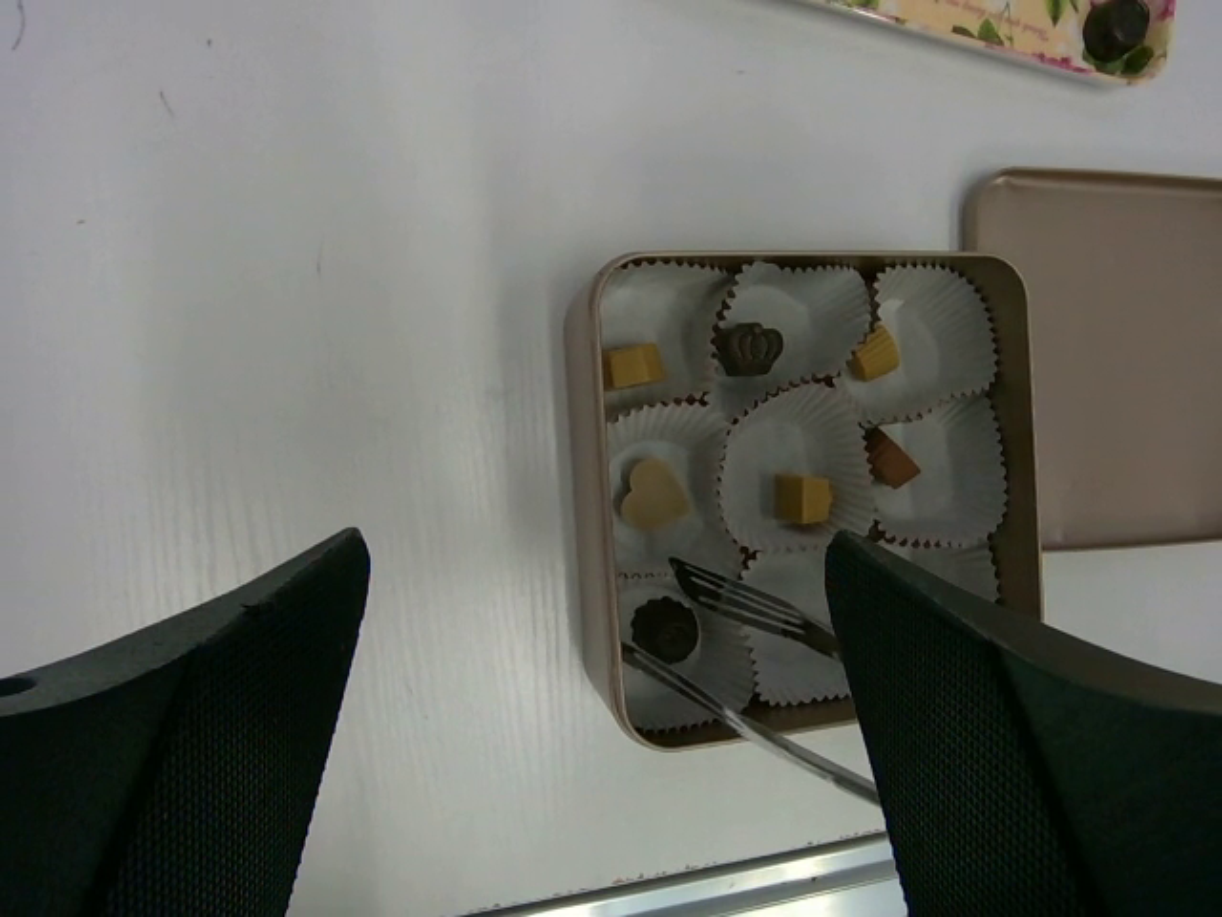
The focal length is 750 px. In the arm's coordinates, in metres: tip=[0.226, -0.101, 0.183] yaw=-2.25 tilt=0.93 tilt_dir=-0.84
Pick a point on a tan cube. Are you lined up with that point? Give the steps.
Tan cube: at (804, 497)
Spot straight below the gripper: (512, 518)
Offset right in the picture ≈ 0.120 m
Offset up in the picture ≈ 0.009 m
Picture right, in the arm's axes = (cos(yaw), sin(yaw)) = (cos(-2.25), sin(-2.25)) = (-0.628, -0.778)
Picture up, in the arm's axes = (-sin(yaw), cos(yaw)) = (0.778, -0.628)
Move = offset right * picture right + offset up * picture up = 0.120 * (-0.628, -0.778) + 0.009 * (0.778, -0.628) = (-0.068, -0.099) m
Target = tip + move = (0.226, -0.101) + (-0.068, -0.099) = (0.158, -0.200) m
Length of the move = sqrt((-0.068)^2 + (-0.099)^2) = 0.120 m
Lined up (within 0.02 m)? 0.120 >= 0.02, so no
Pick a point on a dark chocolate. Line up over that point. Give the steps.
Dark chocolate: at (663, 621)
Spot straight below the gripper: (512, 518)
Offset right in the picture ≈ 0.063 m
Offset up in the picture ≈ -0.045 m
Picture right, in the arm's axes = (cos(yaw), sin(yaw)) = (cos(-2.25), sin(-2.25)) = (-0.628, -0.778)
Picture up, in the arm's axes = (-sin(yaw), cos(yaw)) = (0.778, -0.628)
Move = offset right * picture right + offset up * picture up = 0.063 * (-0.628, -0.778) + (-0.045) * (0.778, -0.628) = (-0.075, -0.021) m
Target = tip + move = (0.226, -0.101) + (-0.075, -0.021) = (0.151, -0.122) m
Length of the move = sqrt((-0.075)^2 + (-0.021)^2) = 0.078 m
Lined up to begin with (within 0.02 m)? 0.078 >= 0.02, so no
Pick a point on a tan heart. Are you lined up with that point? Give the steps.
Tan heart: at (655, 501)
Spot straight below the gripper: (512, 518)
Offset right in the picture ≈ 0.058 m
Offset up in the picture ≈ 0.007 m
Picture right, in the arm's axes = (cos(yaw), sin(yaw)) = (cos(-2.25), sin(-2.25)) = (-0.628, -0.778)
Picture up, in the arm's axes = (-sin(yaw), cos(yaw)) = (0.778, -0.628)
Move = offset right * picture right + offset up * picture up = 0.058 * (-0.628, -0.778) + 0.007 * (0.778, -0.628) = (-0.031, -0.050) m
Target = tip + move = (0.226, -0.101) + (-0.031, -0.050) = (0.195, -0.151) m
Length of the move = sqrt((-0.031)^2 + (-0.050)^2) = 0.059 m
Lined up (within 0.02 m)? 0.059 >= 0.02, so no
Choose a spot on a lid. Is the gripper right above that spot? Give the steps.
Lid: at (1114, 253)
Spot straight below the gripper: (512, 518)
Offset right in the picture ≈ 0.303 m
Offset up in the picture ≈ 0.132 m
Picture right, in the arm's axes = (cos(yaw), sin(yaw)) = (cos(-2.25), sin(-2.25)) = (-0.628, -0.778)
Picture up, in the arm's axes = (-sin(yaw), cos(yaw)) = (0.778, -0.628)
Move = offset right * picture right + offset up * picture up = 0.303 * (-0.628, -0.778) + 0.132 * (0.778, -0.628) = (-0.088, -0.319) m
Target = tip + move = (0.226, -0.101) + (-0.088, -0.319) = (0.138, -0.420) m
Length of the move = sqrt((-0.088)^2 + (-0.319)^2) = 0.331 m
Lined up (within 0.02 m)? 0.331 >= 0.02, so no
